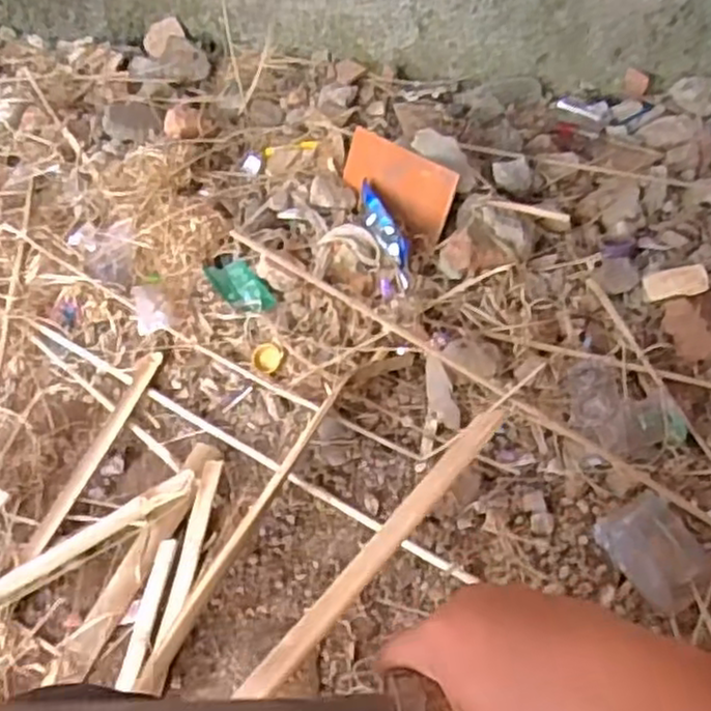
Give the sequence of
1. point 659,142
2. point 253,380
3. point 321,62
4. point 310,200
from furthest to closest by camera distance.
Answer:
point 321,62 → point 659,142 → point 310,200 → point 253,380

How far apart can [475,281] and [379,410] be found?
224mm

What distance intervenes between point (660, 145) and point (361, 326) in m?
0.64

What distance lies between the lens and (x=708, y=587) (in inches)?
31.02

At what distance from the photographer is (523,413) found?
3.091ft

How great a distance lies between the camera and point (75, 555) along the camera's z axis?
2.881 ft

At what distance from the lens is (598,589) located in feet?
2.68

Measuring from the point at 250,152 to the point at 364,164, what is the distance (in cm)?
23.5

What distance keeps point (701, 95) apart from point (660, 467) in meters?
0.71

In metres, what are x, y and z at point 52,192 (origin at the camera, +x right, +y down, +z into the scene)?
(-0.490, -0.264, 1.217)

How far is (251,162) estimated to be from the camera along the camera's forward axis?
4.193 ft

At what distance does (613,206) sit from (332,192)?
1.439 feet

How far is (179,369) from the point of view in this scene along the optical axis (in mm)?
1028

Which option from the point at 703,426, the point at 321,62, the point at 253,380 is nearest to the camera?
the point at 703,426

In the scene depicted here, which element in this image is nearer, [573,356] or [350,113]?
[573,356]

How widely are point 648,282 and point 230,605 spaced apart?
671 millimetres

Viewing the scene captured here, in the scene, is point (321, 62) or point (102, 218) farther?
point (321, 62)

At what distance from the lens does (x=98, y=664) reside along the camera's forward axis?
791 millimetres

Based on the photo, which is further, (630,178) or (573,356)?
(630,178)

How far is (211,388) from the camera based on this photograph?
101.3 centimetres

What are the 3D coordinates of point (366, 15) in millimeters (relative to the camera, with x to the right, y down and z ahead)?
(20, -624, 1383)

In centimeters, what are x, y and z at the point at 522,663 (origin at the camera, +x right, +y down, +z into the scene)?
(7.1, 13.1, 31.9)

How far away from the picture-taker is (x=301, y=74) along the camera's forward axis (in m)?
1.42
